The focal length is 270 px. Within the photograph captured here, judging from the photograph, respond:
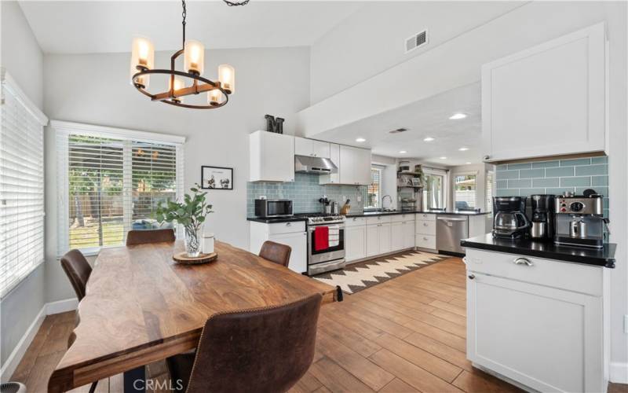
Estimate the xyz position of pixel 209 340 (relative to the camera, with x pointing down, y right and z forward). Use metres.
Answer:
(0.43, -0.31, 0.80)

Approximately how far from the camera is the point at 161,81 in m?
3.29

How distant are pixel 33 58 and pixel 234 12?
2.00m

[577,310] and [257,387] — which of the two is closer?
[257,387]

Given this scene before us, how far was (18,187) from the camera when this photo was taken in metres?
2.11

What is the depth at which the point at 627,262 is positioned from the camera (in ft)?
5.86

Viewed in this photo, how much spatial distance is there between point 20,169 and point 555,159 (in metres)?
4.15

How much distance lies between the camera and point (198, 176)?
12.0 feet

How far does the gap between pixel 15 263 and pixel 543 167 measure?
13.5 feet

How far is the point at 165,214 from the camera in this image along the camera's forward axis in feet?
5.66

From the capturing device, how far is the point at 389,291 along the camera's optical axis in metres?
3.43

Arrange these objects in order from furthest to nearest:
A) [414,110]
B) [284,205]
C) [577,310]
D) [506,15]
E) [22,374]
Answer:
[284,205] → [414,110] → [506,15] → [22,374] → [577,310]

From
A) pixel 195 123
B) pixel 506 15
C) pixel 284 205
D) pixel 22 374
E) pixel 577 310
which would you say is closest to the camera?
pixel 577 310

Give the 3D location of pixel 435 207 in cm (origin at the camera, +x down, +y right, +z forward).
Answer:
(34, 367, 811)

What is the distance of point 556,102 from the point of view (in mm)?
1765

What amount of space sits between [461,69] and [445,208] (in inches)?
259

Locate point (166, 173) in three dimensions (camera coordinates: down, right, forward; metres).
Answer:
(-0.30, -1.88, 3.43)

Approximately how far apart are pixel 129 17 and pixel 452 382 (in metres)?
4.15

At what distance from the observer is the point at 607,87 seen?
5.89 ft

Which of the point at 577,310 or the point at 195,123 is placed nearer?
the point at 577,310

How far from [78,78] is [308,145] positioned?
2.95 metres

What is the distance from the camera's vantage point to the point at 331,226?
4344 mm

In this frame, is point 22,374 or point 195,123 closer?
point 22,374
